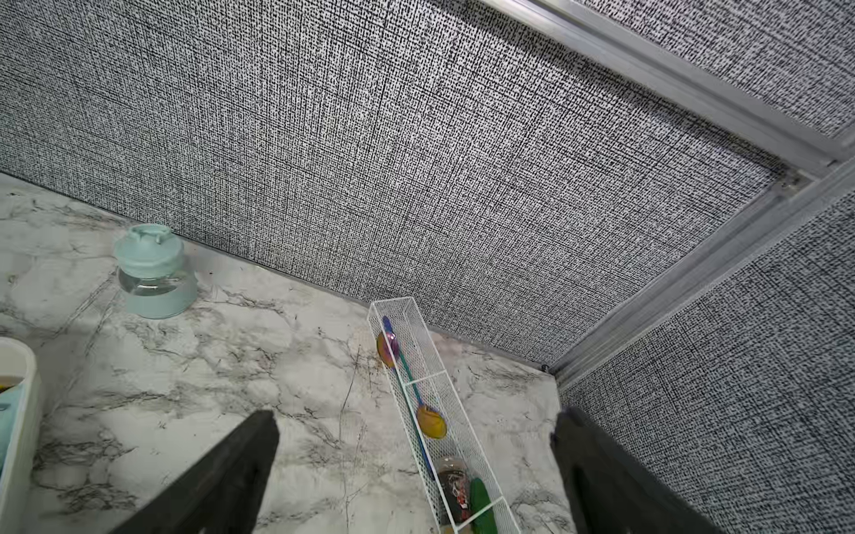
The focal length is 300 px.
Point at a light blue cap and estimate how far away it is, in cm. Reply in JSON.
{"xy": [149, 249], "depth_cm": 37.6}
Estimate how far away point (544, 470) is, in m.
0.478
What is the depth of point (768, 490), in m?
0.322
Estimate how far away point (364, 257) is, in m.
0.546
